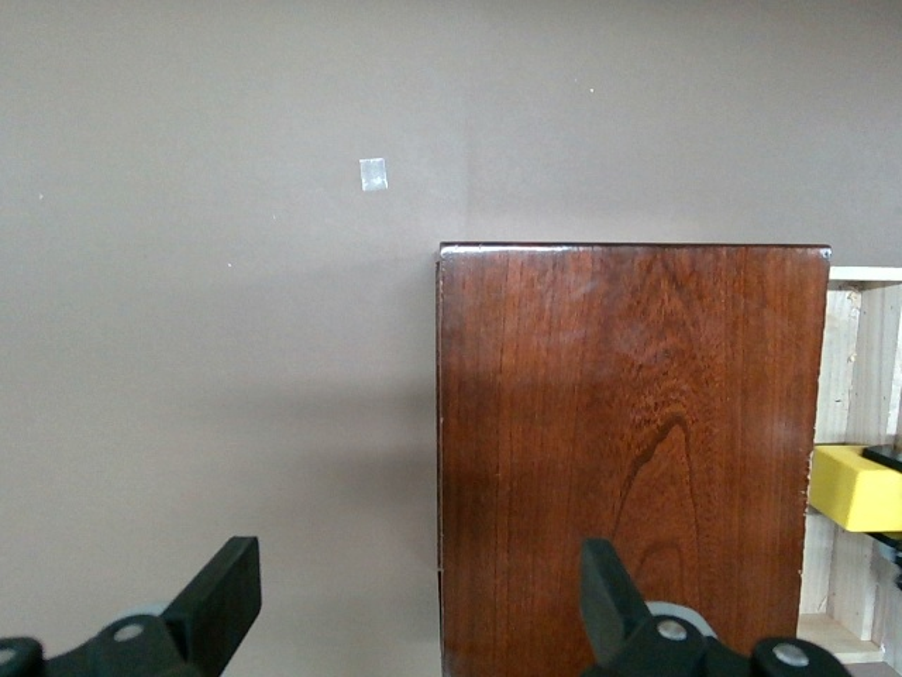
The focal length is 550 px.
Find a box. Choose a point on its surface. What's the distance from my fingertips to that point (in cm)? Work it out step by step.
Where the fingertips would meet: at (421, 551), depth: about 16.4 cm
Box: at (634, 452), depth: about 36.3 cm
Ahead = object depth - fingertip depth = 36.3 - 16.4 = 19.9 cm
Right of the fingertips: about 13.0 cm
Down from the fingertips: about 0.9 cm
Total distance = sqrt(ahead^2 + right^2 + down^2) = sqrt(19.9^2 + 13.0^2 + 0.9^2) = 23.8 cm
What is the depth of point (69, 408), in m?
0.539
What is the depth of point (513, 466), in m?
0.358
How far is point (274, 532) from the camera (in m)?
0.568
